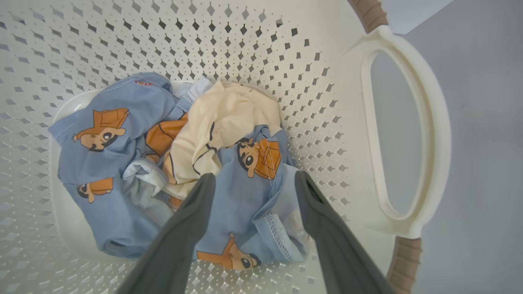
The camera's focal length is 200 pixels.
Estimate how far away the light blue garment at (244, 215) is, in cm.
16.1
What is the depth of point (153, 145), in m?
0.19
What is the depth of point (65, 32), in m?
0.13
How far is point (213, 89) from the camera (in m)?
0.21
